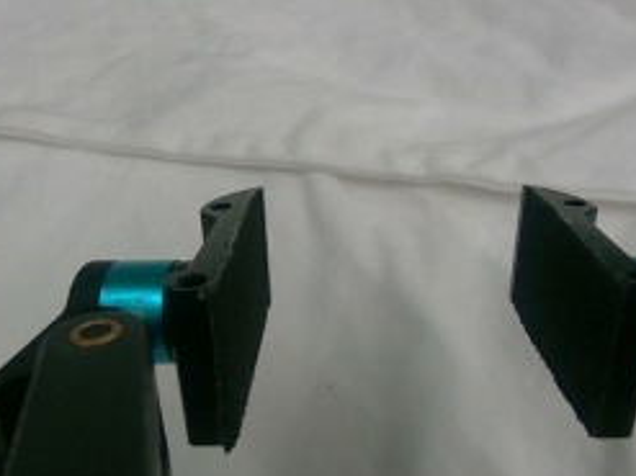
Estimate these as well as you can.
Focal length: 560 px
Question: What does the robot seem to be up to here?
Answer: Possibly getting ready to grasp the fabric

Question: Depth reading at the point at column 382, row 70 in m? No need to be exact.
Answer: 0.19

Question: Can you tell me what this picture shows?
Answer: Two black gripper jaws are held open over a wrinkled white cloth with a seam or fold running across it.

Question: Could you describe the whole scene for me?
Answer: A pale, slightly wrinkled fabric fills the background, with a raised seam or fold line running across its upper part. In front of it are two dark gripper jaws, one on the left and one on the right, with a gap between them. The left jaw is attached to a black arm with a shiny teal metallic part.

